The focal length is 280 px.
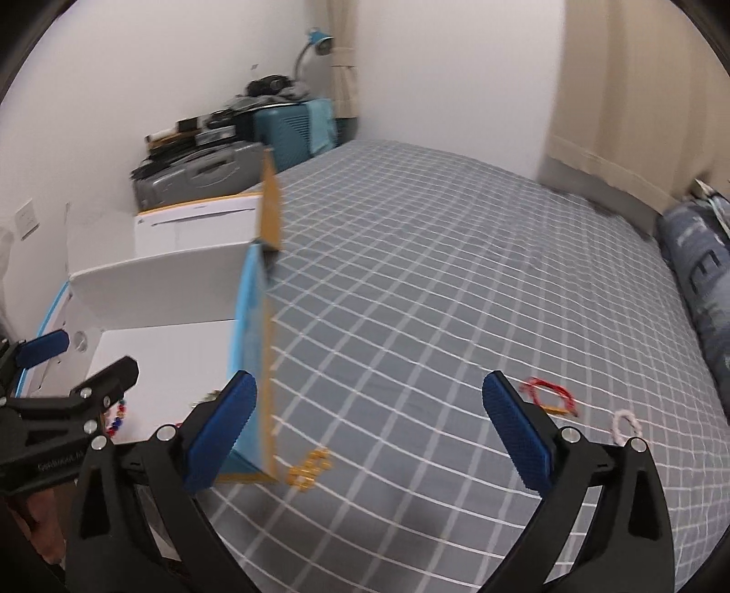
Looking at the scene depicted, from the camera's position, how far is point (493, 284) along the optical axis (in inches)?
19.39

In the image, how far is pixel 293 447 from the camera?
0.247 m

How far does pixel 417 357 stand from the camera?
34.9cm

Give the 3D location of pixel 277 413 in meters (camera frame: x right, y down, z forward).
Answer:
(-0.102, 0.126, 0.274)

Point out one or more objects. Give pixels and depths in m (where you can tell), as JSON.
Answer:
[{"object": "grey checked bedspread", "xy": [434, 273], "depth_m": 0.503}, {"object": "white bead bracelet", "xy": [625, 424]}, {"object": "dark blue pillow", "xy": [698, 255]}, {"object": "red cord bracelet", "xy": [550, 399]}, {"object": "beige curtain", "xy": [639, 91]}, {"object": "box wall", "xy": [251, 342], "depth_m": 0.234}]

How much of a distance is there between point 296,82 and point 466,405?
124.0 centimetres

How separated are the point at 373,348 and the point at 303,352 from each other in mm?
89

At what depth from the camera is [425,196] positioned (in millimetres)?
795

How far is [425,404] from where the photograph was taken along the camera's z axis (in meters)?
0.297

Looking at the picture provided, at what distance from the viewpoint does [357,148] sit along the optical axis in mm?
1064

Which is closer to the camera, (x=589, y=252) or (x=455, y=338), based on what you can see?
(x=455, y=338)

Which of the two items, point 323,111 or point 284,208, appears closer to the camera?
point 284,208

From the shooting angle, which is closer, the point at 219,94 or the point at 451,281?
the point at 451,281

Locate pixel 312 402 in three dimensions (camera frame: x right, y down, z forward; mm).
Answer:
(-65, 115, 289)

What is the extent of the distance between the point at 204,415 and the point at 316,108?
1200 millimetres

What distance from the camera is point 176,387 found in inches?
10.84

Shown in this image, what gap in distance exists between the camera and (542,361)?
1.156ft

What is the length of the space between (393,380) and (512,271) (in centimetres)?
37.4
